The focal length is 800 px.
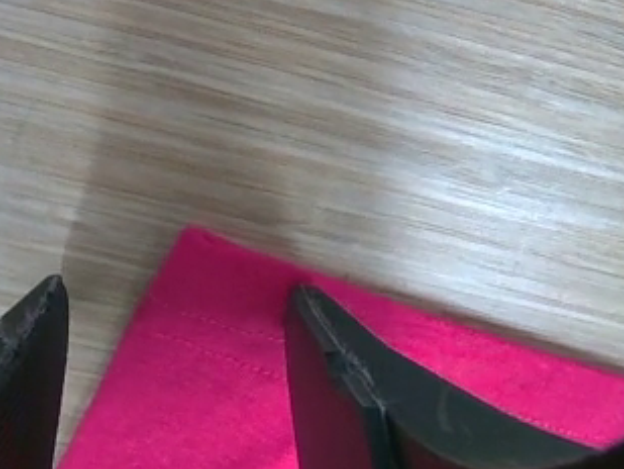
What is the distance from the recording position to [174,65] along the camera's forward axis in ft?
0.439

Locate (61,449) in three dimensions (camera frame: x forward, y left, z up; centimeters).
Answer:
(16.3, 5.3, -4.5)

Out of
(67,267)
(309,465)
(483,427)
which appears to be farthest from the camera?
(67,267)

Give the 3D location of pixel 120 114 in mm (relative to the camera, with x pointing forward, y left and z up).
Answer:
(136, 34, 21)

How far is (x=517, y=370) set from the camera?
6.62 inches

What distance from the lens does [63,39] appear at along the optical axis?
0.424 ft

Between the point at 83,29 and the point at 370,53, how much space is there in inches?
1.94

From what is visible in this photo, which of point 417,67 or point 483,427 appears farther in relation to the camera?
point 417,67

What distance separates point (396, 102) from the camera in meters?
0.142

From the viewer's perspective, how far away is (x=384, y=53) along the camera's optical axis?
0.138 metres

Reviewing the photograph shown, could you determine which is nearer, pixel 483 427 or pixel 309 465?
pixel 483 427

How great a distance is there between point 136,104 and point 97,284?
1.43 inches

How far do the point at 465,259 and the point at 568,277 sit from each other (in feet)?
0.068

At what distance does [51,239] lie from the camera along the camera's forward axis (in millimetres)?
144

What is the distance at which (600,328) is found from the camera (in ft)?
0.546

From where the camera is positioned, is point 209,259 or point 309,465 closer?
point 309,465

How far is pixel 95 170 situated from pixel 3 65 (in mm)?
25

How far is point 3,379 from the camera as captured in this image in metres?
0.093

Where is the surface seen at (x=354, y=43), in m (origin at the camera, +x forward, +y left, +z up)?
(0.136, -0.007, 0.033)

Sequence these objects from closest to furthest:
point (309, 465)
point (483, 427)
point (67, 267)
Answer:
point (483, 427)
point (309, 465)
point (67, 267)

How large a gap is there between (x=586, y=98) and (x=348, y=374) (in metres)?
0.075

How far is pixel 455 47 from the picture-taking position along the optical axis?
0.139m
